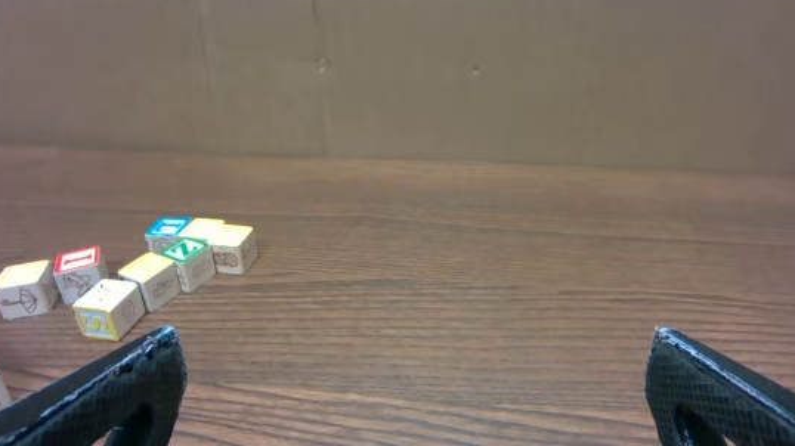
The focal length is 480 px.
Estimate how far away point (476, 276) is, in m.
0.41
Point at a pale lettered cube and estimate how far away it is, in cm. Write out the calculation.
Pixel: (110, 307)
Endpoints: (92, 288), (128, 331)
Size in the image = sqrt((128 - 92)^2 + (331 - 288)^2) = 56 px
True size: about 4.1 cm
Distance from the camera = focal length * true size / size in the image = 480 * 4.1 / 56 = 35.1 cm
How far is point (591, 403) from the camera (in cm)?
29.5
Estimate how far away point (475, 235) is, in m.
0.47
